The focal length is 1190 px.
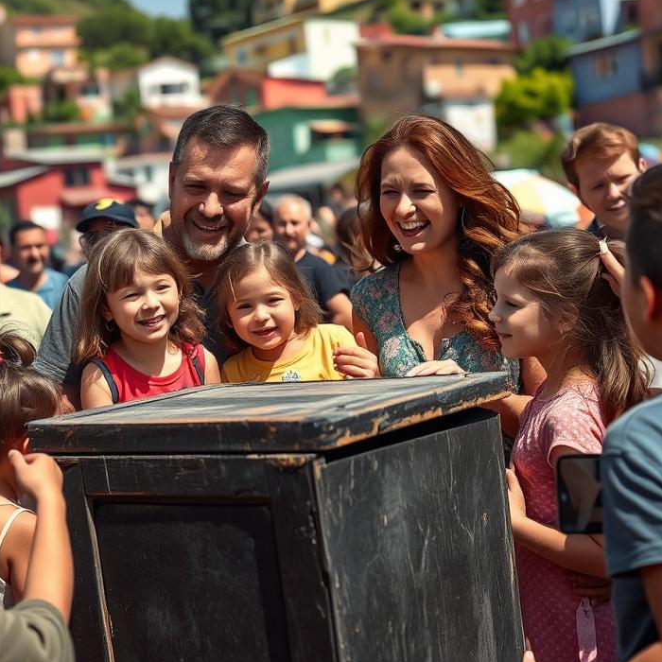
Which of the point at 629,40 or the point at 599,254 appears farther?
the point at 629,40

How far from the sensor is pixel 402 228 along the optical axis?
158 inches

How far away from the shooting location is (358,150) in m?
56.7

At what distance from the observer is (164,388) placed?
4.10 meters

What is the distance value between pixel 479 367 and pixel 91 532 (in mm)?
1589

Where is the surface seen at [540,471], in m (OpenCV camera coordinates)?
(0.58, 0.39, 3.33)

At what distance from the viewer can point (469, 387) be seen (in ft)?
9.09

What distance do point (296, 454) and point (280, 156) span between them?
56.3 meters

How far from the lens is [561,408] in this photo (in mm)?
3257

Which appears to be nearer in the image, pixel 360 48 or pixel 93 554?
pixel 93 554

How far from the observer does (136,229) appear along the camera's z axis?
422 centimetres

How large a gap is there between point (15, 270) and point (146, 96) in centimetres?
6797

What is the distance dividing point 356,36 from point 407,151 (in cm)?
7611

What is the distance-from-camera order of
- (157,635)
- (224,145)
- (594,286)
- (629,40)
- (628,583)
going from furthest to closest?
(629,40), (224,145), (594,286), (157,635), (628,583)

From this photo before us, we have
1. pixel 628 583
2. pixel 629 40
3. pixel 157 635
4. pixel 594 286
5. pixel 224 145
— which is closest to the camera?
pixel 628 583

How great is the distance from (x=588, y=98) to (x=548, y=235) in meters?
53.4

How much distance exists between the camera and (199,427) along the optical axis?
2488 mm

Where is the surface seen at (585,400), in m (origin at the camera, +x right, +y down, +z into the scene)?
(0.69, 0.19, 3.27)

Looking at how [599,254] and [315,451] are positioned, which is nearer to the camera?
[315,451]

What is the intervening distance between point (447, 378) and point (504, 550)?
0.44 m

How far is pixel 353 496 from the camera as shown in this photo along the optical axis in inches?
96.0

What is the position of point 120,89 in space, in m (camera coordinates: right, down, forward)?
(-13.93, -15.99, 78.09)

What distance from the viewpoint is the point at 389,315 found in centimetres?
414
